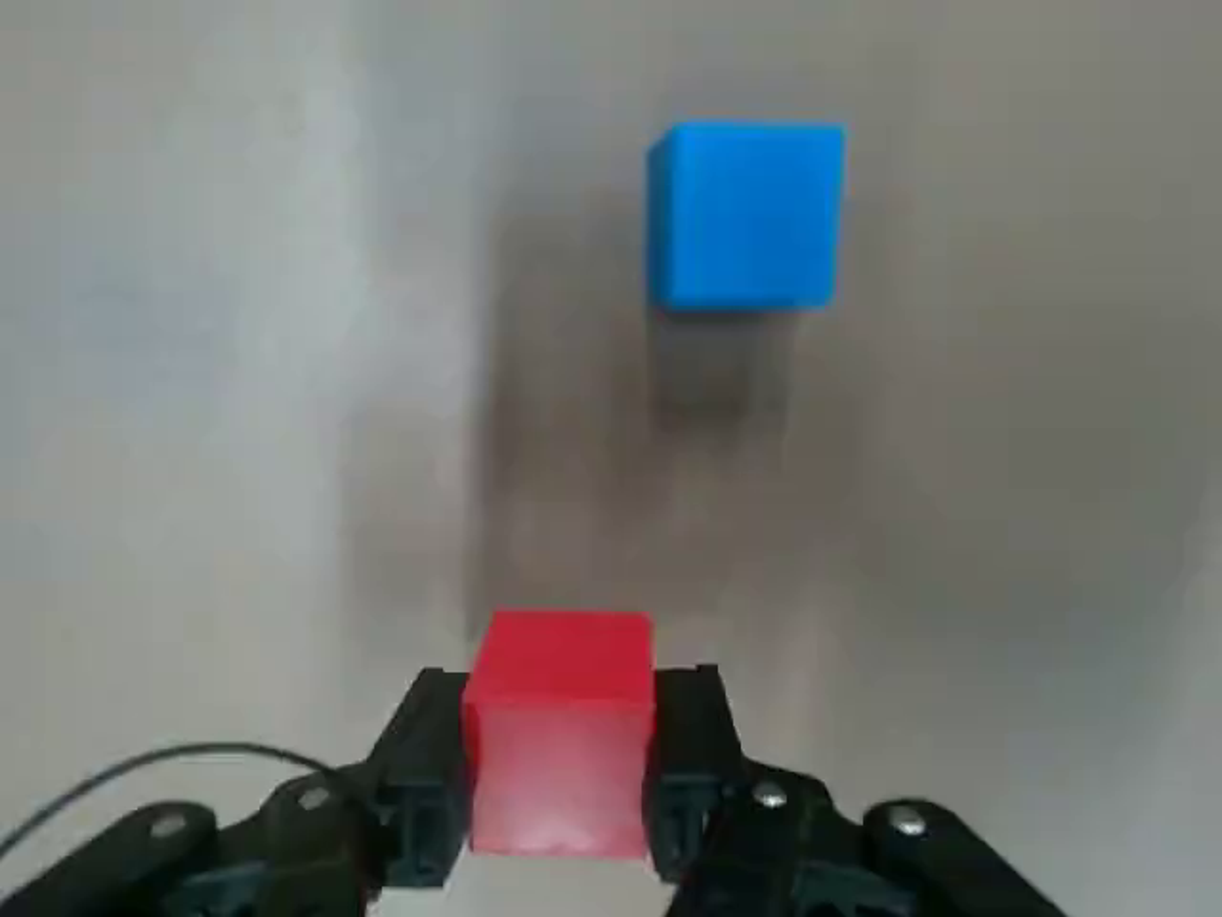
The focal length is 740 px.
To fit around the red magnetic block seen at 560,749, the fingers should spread 1.2 inches.
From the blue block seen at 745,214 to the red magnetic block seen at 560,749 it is 4.3 inches.
